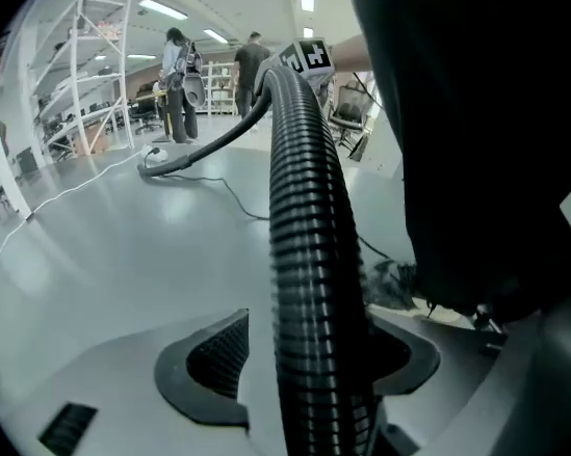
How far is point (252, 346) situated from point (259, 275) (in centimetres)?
12.2

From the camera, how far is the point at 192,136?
6.706 ft

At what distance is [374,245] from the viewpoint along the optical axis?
1.179 feet

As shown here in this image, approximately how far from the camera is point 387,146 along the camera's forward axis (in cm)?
135.5

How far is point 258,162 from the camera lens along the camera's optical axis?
669 millimetres

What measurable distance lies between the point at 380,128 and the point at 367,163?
1.533ft

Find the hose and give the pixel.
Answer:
(308, 241)

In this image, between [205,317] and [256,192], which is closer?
[205,317]

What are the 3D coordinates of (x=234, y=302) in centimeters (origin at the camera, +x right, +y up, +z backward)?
(-8.7, -12.4, -24.1)

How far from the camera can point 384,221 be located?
1.451 ft

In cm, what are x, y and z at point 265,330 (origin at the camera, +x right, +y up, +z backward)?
(-3.3, -15.7, -21.3)

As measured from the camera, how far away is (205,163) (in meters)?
0.614

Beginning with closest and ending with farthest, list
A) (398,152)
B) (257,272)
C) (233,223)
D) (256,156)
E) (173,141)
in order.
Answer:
(257,272) < (233,223) < (256,156) < (398,152) < (173,141)

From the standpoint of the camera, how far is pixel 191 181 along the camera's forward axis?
49.9 centimetres

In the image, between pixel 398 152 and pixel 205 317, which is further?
pixel 398 152

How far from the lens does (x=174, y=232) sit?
0.332m

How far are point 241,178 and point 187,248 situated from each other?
327 millimetres

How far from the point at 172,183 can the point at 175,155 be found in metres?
0.336
